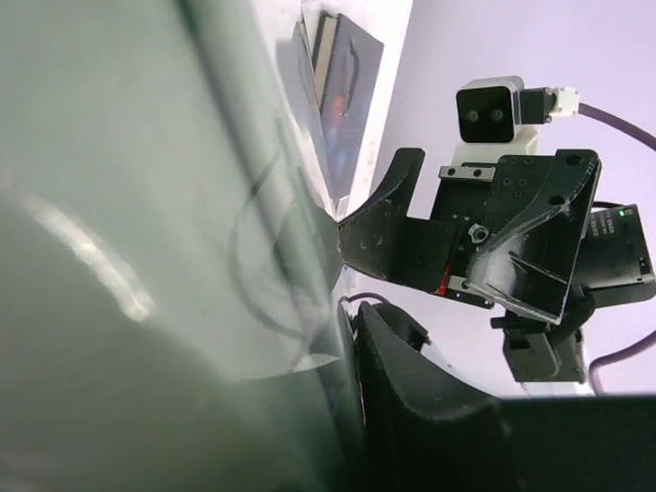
What's the camera depth reading for the surface at <378, 121> in cm?
Answer: approx. 61.9 cm
How far does the camera sit from the surface at <521, 261> in cm?
Answer: approx. 21.2 cm
For this image, determine the depth of the surface at <410, 52>. Report lengths in cm.
Answer: approx. 65.1 cm
The surface at <495, 238>: more than 10 cm from the lens or not? Answer yes or no.
Answer: yes
camera to the surface at <511, 238> distance pls
Report lengths in cm.
Answer: approx. 20.1 cm
